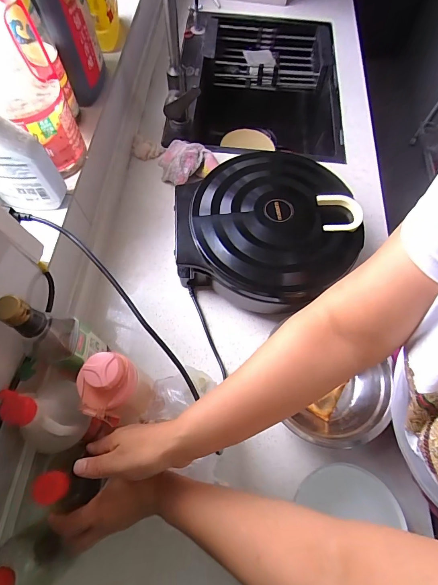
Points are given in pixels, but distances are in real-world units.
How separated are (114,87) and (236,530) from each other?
2.677ft

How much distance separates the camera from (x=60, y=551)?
15.33 inches

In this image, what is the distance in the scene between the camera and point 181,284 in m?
0.634

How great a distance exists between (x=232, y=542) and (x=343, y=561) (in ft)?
0.332

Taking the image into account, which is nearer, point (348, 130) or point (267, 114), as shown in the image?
point (348, 130)

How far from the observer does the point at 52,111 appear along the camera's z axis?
1.533 ft

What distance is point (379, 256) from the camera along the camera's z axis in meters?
0.318

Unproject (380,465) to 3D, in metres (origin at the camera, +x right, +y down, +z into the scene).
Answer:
(0.267, 0.286, 0.530)

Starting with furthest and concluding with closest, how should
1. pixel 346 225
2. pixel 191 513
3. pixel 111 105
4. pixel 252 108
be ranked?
1. pixel 252 108
2. pixel 111 105
3. pixel 346 225
4. pixel 191 513

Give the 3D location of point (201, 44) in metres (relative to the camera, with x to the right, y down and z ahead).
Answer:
(-0.052, -0.719, 0.934)

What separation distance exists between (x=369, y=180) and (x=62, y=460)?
0.814 metres

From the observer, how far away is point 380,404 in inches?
19.65

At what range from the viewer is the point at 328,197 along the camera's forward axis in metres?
0.580

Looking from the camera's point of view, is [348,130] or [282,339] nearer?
[282,339]

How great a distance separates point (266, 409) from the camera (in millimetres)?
336

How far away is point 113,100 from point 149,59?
215mm

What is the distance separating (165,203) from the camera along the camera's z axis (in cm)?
72.2

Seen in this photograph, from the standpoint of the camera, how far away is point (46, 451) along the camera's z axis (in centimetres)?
40.2

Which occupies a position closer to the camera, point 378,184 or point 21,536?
point 21,536

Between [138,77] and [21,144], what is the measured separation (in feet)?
1.549

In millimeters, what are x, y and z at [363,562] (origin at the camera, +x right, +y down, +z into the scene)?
(111, 207, 247)

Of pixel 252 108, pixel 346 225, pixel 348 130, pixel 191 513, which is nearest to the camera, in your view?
pixel 191 513

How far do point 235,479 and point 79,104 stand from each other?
724 millimetres
